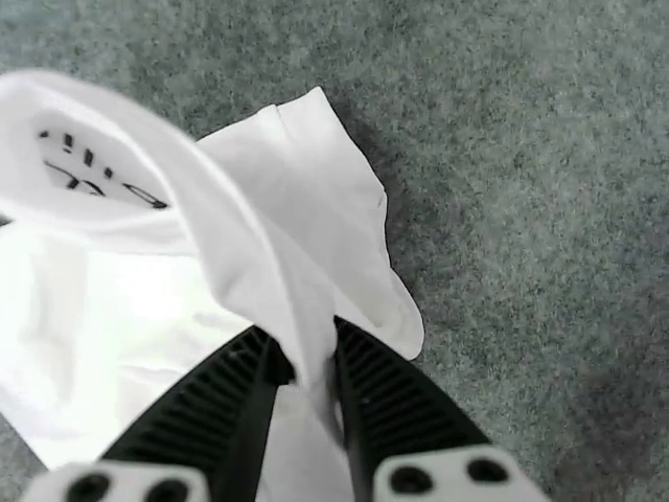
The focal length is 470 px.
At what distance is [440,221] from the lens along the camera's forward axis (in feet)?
0.673

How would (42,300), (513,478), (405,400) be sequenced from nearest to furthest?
(513,478), (405,400), (42,300)

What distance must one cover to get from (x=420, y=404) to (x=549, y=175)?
15.1cm

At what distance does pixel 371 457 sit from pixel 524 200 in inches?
6.27

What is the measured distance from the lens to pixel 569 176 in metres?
0.206

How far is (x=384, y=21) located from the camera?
0.640ft

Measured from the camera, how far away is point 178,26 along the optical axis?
0.627 ft

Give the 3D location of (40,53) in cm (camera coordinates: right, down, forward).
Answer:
(-11.1, -7.6, 18.9)

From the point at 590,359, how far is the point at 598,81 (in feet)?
0.400

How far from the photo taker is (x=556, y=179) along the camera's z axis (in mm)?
206

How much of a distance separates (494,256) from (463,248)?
1.5 cm

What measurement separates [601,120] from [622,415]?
13.4cm

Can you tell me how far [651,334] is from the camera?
216mm

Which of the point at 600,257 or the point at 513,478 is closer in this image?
the point at 513,478

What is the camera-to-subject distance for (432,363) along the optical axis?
211mm

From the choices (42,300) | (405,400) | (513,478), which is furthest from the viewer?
(42,300)

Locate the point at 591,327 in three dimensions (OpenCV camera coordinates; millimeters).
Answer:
(121, 37, 214)

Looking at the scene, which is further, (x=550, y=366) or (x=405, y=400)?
(x=550, y=366)

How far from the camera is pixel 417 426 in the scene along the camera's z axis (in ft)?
0.283

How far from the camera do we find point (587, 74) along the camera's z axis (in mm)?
202

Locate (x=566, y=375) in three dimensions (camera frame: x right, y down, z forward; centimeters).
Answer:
(11.0, 5.9, 21.6)

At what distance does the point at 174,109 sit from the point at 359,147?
0.254 feet

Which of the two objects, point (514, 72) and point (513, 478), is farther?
point (514, 72)
